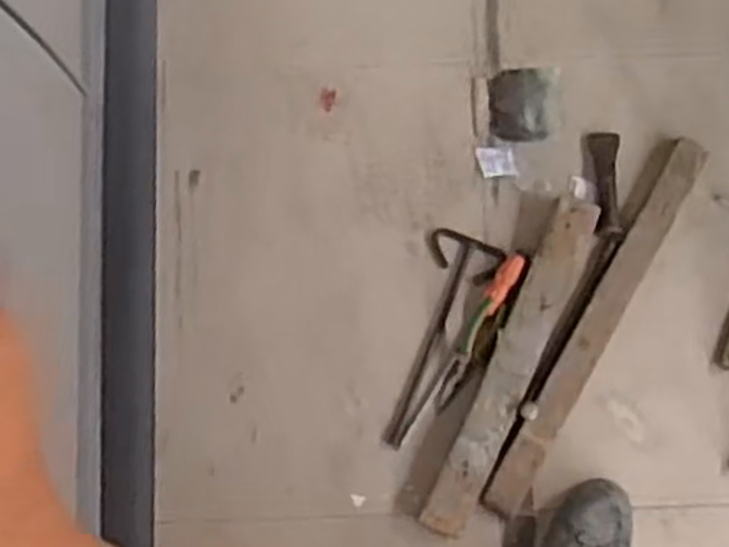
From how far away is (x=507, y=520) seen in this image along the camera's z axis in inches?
46.93

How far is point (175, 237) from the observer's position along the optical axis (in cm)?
127.6

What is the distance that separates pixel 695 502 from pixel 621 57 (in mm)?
578

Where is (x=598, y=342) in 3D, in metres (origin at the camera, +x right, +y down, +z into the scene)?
(0.296, 0.088, 1.219)

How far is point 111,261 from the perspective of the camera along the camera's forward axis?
0.890 meters

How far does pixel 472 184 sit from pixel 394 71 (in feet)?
0.613

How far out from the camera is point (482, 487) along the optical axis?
118.6cm

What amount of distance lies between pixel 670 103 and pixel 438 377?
46.7cm

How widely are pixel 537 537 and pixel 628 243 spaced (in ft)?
1.264

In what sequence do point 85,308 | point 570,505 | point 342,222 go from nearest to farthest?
point 85,308, point 570,505, point 342,222

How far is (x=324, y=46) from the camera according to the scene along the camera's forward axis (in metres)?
1.301

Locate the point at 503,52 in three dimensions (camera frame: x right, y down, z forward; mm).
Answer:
(186, -295, 1292)

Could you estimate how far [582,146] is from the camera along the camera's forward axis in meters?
1.260

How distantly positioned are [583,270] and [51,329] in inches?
26.87

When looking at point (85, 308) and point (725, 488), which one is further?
point (725, 488)

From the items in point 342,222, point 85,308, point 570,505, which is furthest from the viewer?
point 342,222

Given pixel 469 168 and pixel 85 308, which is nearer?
pixel 85 308

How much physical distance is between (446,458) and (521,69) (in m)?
0.520

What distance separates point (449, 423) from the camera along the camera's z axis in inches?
47.34

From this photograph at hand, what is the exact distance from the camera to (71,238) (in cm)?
83.2

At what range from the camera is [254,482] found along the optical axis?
4.029ft

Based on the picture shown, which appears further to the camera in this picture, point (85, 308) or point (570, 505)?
point (570, 505)

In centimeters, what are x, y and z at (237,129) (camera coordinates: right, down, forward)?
(-16.8, -19.2, 129.1)
